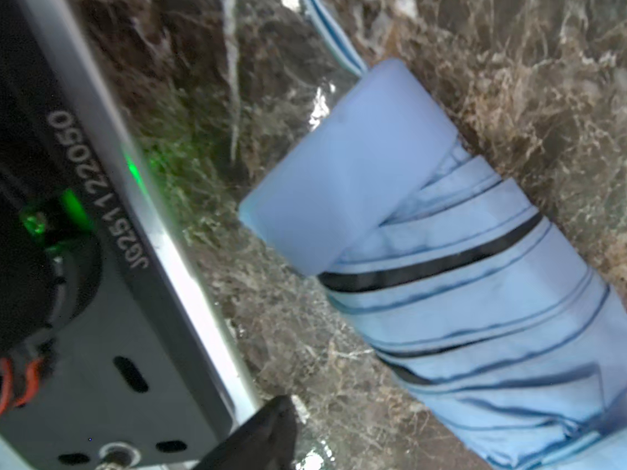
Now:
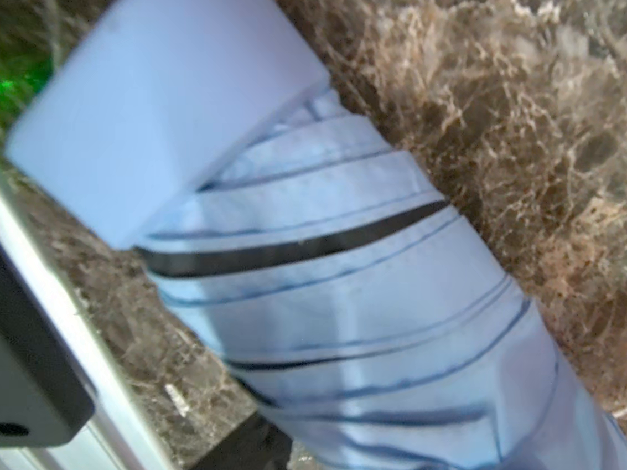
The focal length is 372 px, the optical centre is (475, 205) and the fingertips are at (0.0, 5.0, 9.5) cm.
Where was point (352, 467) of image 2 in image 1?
[490, 428]
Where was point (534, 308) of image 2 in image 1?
[613, 289]
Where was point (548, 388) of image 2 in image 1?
out of view
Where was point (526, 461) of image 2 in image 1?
[624, 409]
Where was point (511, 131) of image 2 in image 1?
[580, 151]
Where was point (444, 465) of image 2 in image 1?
[561, 419]
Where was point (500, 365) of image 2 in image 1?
[599, 333]
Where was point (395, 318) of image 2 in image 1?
[523, 304]
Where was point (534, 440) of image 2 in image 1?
out of view
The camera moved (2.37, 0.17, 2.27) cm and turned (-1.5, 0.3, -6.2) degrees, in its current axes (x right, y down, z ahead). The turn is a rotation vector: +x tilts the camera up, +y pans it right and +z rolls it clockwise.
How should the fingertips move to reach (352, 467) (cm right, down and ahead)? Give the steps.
Same point in image 1: (490, 428)
Lens distortion: small
With the camera's turn undone = (490, 428) rotated by (1.5, -0.3, 6.2) degrees = (465, 415)
Parallax in x = 465 - 352 = 113 px
Pixels from centre = 465 - 475 = -10 px
Depth = (focal length * move right - pixels from centre * move ahead) / parallax = (372 * 2.37 - (-10) * 2.27) / 113 = (881.64 - (-22.7)) / 113 = 904.34 / 113 = 8.0 cm
Right of the camera ≈ -2.6 cm
Down from the camera ≈ 5.3 cm
From the fingertips = (right, down, depth) - fingertips = (-2.6, 5.3, 8.0) - (0.0, 5.0, 9.5) = (-2.6, 0.3, -1.5) cm
Would the fingertips close on that exact spot? maybe
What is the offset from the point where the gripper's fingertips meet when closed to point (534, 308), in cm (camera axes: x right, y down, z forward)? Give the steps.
Same point in image 1: (613, 289)
Lens distortion: small
With the camera's turn undone = (613, 289) rotated by (1.5, -0.3, 6.2) degrees = (601, 293)
Parallax in x = 601 - 534 = 67 px
Pixels from centre = 601 - 475 = 126 px
Depth = (focal length * move right - pixels from centre * move ahead) / parallax = (372 * 2.37 - 126 * 2.27) / 67 = (881.64 - 286.02) / 67 = 595.62 / 67 = 8.9 cm
Right of the camera ≈ 1.4 cm
Down from the camera ≈ 2.3 cm
From the fingertips = (right, down, depth) - fingertips = (1.4, 2.3, 8.9) - (0.0, 5.0, 9.5) = (1.4, -2.7, -0.6) cm
Would the fingertips close on that exact spot? no
